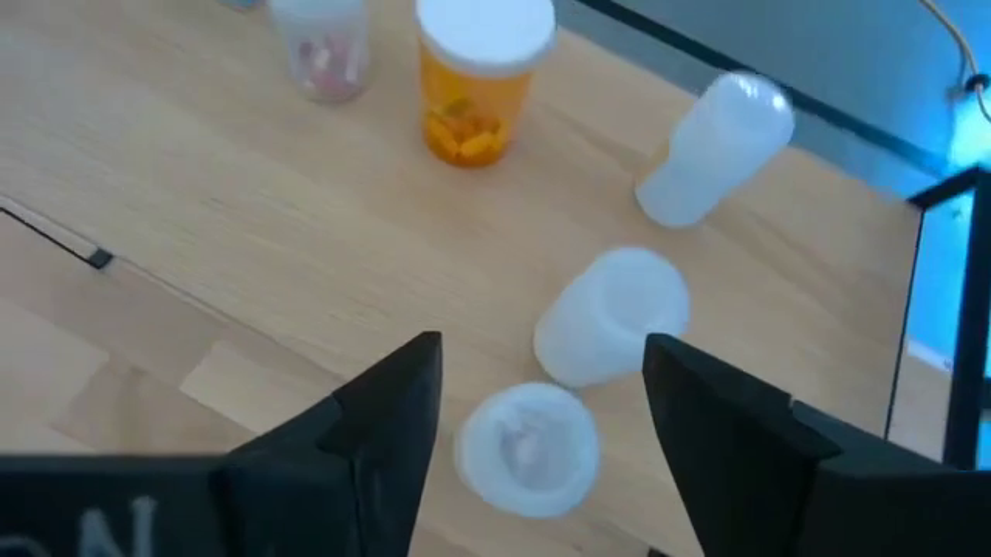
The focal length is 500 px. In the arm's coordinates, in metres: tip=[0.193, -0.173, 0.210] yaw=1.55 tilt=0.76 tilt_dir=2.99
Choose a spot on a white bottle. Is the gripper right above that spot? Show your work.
White bottle: pixel (527, 451)
Going straight down, the gripper lands at: (528, 377)
Gap right in the picture ~ -0.001 m
Gap up in the picture ~ -0.017 m
Picture right, in the arm's axes = (cos(yaw), sin(yaw)) = (cos(1.55), sin(1.55)) = (0.021, 1.000)
Picture up, in the arm's axes = (-sin(yaw), cos(yaw)) = (-1.000, 0.021)
Move = gap right * picture right + gap up * picture up = -0.001 * (0.021, 1.000) + (-0.017) * (-1.000, 0.021) = (0.017, -0.001) m
New position = tip + move = (0.193, -0.173) + (0.017, -0.001) = (0.210, -0.174) m
Length of the move = sqrt(0.017**2 + (-0.001)**2) = 0.017 m
Lined up (within 0.02 m)? 0.017 < 0.02, so yes
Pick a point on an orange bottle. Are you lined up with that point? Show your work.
Orange bottle: pixel (482, 78)
Going straight down, the gripper lands at: (528, 377)
Gap right in the picture ~ -0.012 m
Gap up in the picture ~ 0.097 m
Picture right, in the arm's axes = (cos(yaw), sin(yaw)) = (cos(1.55), sin(1.55)) = (0.021, 1.000)
Picture up, in the arm's axes = (-sin(yaw), cos(yaw)) = (-1.000, 0.021)
Move = gap right * picture right + gap up * picture up = -0.012 * (0.021, 1.000) + 0.097 * (-1.000, 0.021) = (-0.097, -0.010) m
New position = tip + move = (0.193, -0.173) + (-0.097, -0.010) = (0.096, -0.183) m
Length of the move = sqrt((-0.097)**2 + (-0.010)**2) = 0.098 m
Lined up (within 0.02 m)? 0.098 >= 0.02, so no
